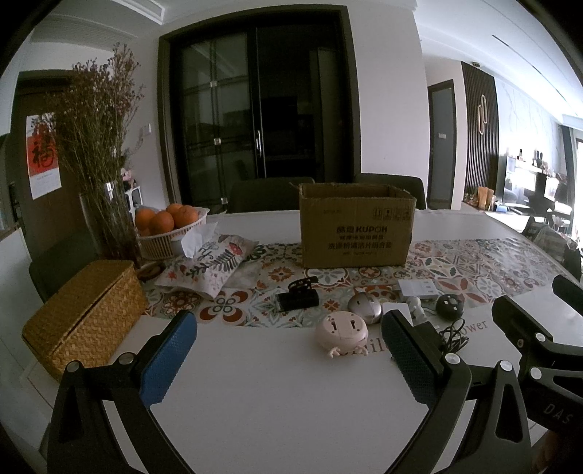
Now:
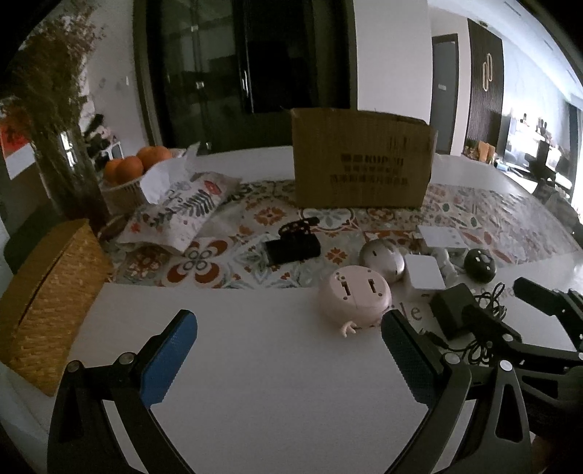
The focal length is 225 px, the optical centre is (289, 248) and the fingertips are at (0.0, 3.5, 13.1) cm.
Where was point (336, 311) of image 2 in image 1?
[326, 342]
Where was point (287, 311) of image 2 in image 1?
[291, 343]
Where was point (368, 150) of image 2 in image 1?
[358, 222]
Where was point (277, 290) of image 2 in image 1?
[285, 328]
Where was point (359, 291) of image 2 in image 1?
[342, 327]
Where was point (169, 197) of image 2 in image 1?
[202, 253]
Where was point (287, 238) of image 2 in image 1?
[294, 292]
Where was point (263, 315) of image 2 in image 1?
[275, 345]
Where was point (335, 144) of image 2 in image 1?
[331, 219]
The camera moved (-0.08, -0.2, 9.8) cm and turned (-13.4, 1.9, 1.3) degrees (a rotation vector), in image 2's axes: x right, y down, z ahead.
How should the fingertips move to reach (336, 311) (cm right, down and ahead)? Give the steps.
Match in image 1: (326, 342)
Lens distortion: too large to triangulate
Depth ≈ 18.5 cm
Right of the camera ≈ 4.0 cm
Down from the camera ≈ 5.5 cm
Offset = (right, down, depth) - fingertips = (4.0, 5.5, 18.5) - (0.0, 3.5, 13.1) = (4.0, 2.0, 5.4) cm
Between the fingers? no
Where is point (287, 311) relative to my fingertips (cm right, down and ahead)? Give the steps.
Match in image 1: (291, 343)
Lens distortion: too large to triangulate
Depth ≈ 22.2 cm
Right of the camera ≈ -0.2 cm
Down from the camera ≈ 6.4 cm
Offset = (right, down, depth) - fingertips = (-0.2, 6.4, 22.2) - (0.0, 3.5, 13.1) = (-0.2, 2.9, 9.1) cm
Between the fingers? no
